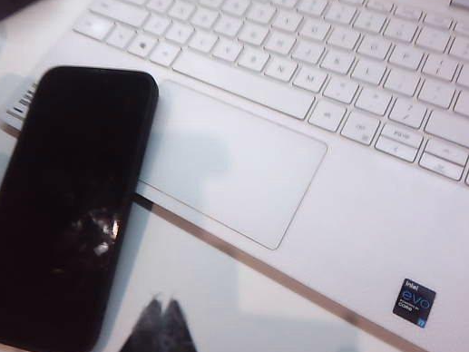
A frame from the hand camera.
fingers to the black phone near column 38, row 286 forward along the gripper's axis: 83 millimetres
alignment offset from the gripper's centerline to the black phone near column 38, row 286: Left: 78 millimetres / down: 94 millimetres
